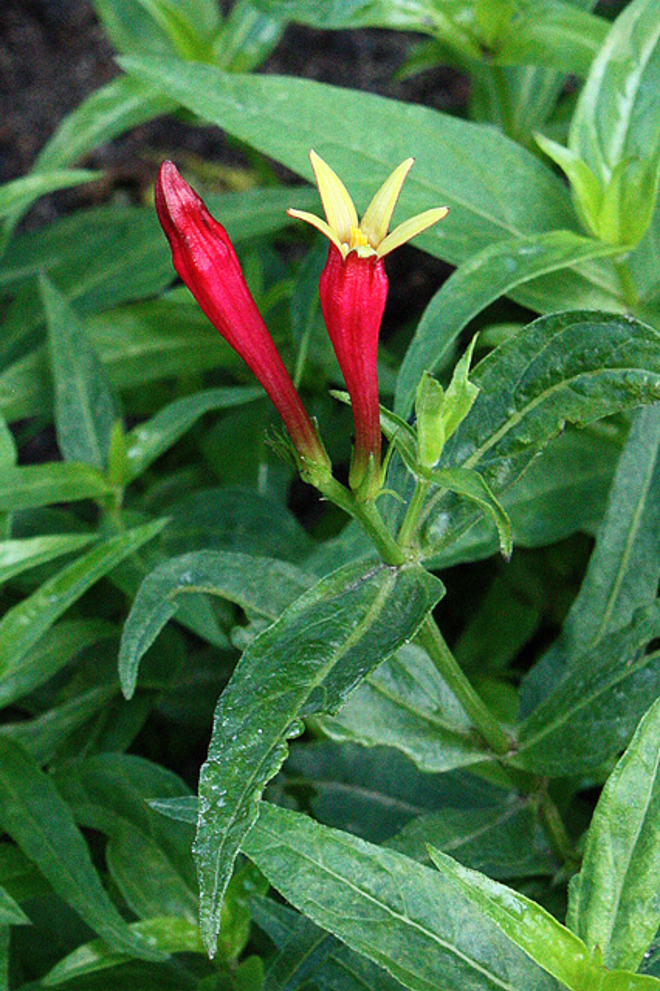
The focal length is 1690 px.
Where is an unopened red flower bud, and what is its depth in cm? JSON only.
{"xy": [230, 301], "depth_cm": 21.5}
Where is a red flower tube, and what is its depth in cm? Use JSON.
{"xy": [360, 298], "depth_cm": 20.9}
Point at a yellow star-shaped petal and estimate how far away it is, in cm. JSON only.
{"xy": [372, 219], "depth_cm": 21.3}
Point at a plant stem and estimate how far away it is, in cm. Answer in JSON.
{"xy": [462, 688], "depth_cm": 24.7}
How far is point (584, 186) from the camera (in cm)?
28.7
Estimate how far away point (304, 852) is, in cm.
22.3
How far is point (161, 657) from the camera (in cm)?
35.6
